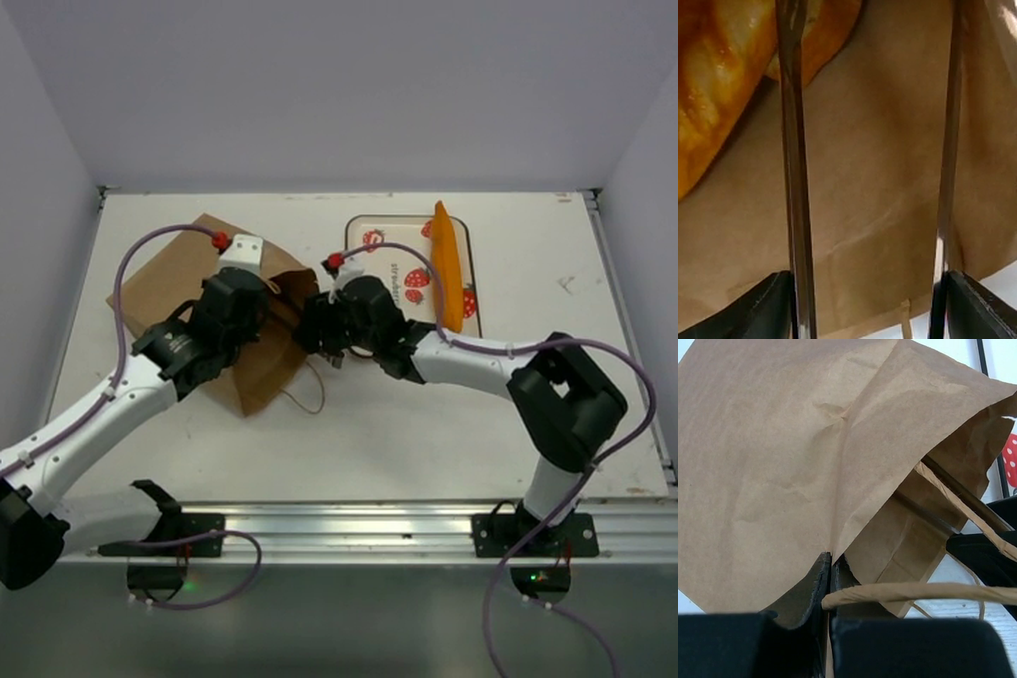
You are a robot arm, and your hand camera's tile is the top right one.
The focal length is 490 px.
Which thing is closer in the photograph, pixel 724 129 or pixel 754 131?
pixel 724 129

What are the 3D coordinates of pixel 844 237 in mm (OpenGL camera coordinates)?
(-2, -36, -253)

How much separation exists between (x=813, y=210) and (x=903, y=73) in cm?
8.6

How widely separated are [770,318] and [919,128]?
14.2 cm

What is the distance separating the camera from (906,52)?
24.1 centimetres

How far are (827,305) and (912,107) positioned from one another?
0.364ft

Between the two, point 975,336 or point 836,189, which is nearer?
point 975,336

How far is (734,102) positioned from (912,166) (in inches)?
3.44

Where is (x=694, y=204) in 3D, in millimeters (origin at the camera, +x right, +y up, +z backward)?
(-81, -19, -260)

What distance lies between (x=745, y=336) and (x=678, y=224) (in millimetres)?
180

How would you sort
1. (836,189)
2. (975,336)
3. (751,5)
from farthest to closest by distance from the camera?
(836,189) → (751,5) → (975,336)

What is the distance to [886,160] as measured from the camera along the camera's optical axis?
0.25 meters

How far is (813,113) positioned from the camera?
27.1cm

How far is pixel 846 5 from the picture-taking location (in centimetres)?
24.0

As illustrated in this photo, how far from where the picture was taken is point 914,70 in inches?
9.33

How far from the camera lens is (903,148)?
0.24 metres

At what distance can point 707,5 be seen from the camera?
215 millimetres

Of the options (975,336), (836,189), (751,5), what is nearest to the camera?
(975,336)

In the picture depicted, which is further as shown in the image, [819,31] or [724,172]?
[724,172]

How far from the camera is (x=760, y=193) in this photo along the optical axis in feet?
0.86

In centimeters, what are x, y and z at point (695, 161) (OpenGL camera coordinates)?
(-7.0, 0.3, -22.7)

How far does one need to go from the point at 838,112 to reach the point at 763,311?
0.552 ft

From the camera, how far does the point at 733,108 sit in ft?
0.73
